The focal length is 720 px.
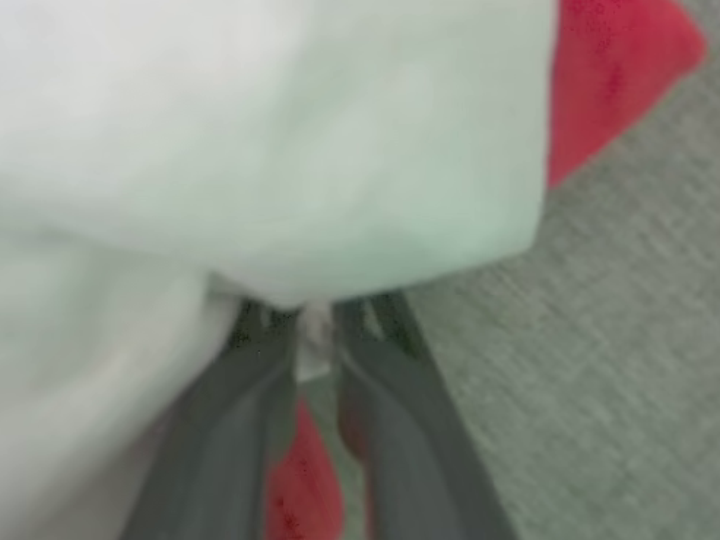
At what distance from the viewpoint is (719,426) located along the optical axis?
10.9 centimetres

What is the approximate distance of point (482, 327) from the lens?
0.102 m

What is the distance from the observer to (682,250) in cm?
10.3

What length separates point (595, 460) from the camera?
0.354ft

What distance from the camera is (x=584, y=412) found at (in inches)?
4.18

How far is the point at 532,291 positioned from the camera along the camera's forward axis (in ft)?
0.333

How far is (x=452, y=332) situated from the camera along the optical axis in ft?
0.333

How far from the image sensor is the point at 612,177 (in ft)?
0.327
